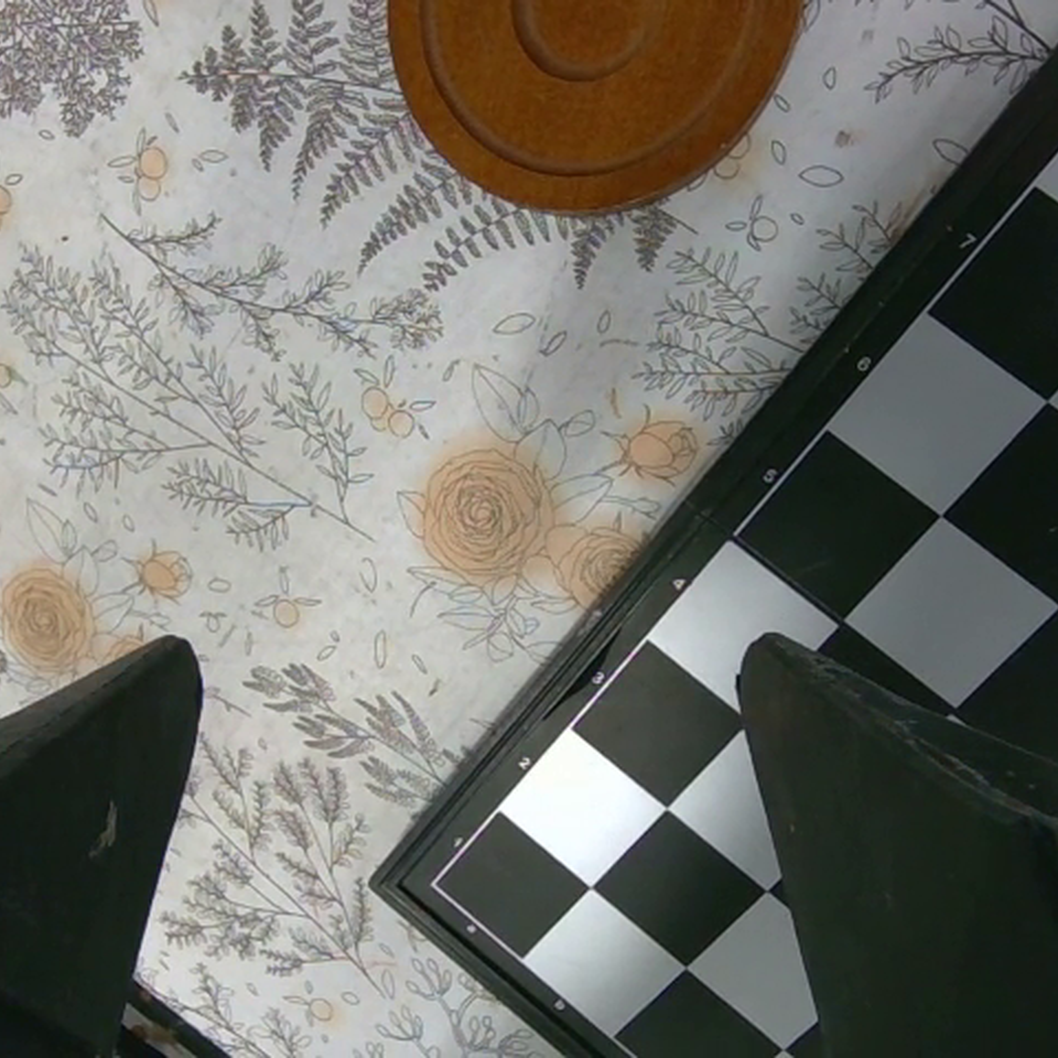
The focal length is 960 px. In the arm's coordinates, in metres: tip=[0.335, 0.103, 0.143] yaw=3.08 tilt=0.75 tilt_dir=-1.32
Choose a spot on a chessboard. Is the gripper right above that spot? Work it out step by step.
Chessboard: at (1045, 505)
Going straight down, the gripper lands at: (608, 525)
Error right in the image ≈ 0.109 m
Error up in the image ≈ 0.012 m
Image right, in the arm's axes = (cos(yaw), sin(yaw)) = (cos(3.08), sin(3.08)) = (-0.998, 0.062)
Image up, in the arm's axes = (-sin(yaw), cos(yaw)) = (-0.062, -0.998)
Move = error right * image right + error up * image up = 0.109 * (-0.998, 0.062) + 0.012 * (-0.062, -0.998) = (-0.110, -0.005) m
Target = tip + move = (0.335, 0.103) + (-0.110, -0.005) = (0.225, 0.098) m
Distance to move = sqrt((-0.110)^2 + (-0.005)^2) = 0.110 m
Lined up (within 0.02 m)? 0.110 >= 0.02, so no
